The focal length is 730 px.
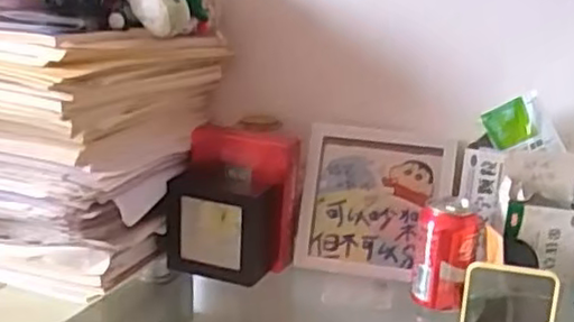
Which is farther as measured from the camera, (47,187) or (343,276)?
(343,276)

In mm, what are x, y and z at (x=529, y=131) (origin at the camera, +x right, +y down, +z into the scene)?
(260, -31, 766)

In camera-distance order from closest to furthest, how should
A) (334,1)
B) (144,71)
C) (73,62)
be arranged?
(73,62), (144,71), (334,1)

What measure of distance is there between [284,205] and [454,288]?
0.692 feet

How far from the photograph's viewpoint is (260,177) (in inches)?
32.28

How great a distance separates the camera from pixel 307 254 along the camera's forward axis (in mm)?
856

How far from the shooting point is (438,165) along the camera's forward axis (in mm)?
836

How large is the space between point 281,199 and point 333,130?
0.114 metres

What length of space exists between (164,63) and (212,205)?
167 millimetres

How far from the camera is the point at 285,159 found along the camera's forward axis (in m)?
0.814

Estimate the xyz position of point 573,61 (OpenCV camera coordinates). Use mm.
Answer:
(364, -127, 907)

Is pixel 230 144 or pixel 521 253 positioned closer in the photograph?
pixel 521 253

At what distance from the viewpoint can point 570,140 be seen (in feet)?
2.478

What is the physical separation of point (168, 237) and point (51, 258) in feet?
0.413

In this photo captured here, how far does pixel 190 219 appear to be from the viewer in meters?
0.858

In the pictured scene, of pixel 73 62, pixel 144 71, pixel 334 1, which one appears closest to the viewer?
pixel 73 62

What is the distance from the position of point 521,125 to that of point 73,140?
1.500ft

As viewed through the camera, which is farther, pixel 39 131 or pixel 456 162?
pixel 456 162

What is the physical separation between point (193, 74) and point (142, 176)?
0.155 m

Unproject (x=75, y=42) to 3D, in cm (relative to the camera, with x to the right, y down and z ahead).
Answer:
(-20.3, -11.5, 72.9)

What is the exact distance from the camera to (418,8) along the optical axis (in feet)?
2.918

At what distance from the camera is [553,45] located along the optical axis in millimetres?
900

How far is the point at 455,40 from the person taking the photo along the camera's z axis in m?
0.926
